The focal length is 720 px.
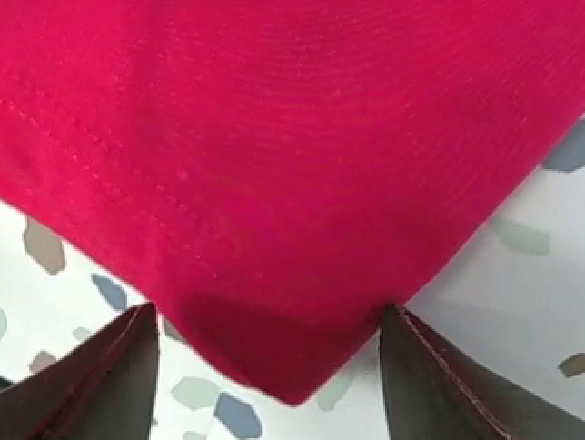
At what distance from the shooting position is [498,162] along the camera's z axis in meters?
0.13

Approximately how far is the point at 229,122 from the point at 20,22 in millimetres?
49

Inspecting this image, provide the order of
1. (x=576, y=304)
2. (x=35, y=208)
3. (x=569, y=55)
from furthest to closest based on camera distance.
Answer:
(x=35, y=208) → (x=576, y=304) → (x=569, y=55)

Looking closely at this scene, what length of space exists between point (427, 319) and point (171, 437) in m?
0.08

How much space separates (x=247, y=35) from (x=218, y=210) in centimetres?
3.8

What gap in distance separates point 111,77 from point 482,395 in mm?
99

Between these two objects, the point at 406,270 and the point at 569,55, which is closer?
the point at 569,55

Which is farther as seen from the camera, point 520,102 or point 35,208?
point 35,208

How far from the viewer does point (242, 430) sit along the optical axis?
0.610ft

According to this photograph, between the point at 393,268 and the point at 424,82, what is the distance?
0.04m

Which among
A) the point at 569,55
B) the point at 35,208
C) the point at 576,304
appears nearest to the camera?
the point at 569,55

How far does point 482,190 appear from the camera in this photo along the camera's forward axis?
0.449 ft

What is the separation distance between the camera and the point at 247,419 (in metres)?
0.18

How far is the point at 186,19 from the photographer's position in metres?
0.14

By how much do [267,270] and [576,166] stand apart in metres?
0.07

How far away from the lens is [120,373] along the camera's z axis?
11.0 centimetres

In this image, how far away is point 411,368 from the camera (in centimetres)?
11.7

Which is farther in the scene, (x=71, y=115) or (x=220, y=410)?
(x=220, y=410)

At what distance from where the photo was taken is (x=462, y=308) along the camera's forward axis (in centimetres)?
15.3

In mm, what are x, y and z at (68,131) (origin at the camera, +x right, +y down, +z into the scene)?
(-49, -19, 156)

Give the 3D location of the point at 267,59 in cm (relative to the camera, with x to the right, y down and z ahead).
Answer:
(-0.5, -3.1, 14.0)

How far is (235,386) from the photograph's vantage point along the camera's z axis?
181mm

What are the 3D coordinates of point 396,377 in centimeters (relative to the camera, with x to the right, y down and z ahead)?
(1.9, 2.9, 13.1)
